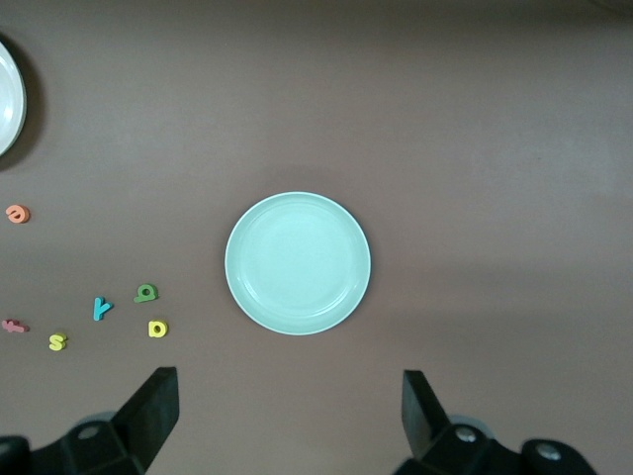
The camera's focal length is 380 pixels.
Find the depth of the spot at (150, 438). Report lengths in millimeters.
125 mm.

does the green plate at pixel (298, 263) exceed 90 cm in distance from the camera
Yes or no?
No.

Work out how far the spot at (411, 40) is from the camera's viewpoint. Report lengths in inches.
19.8 in.

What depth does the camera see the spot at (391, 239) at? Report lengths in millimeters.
539 mm.

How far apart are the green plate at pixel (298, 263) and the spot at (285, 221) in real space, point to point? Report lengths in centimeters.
6.3 cm.

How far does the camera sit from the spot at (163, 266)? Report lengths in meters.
0.551 m.

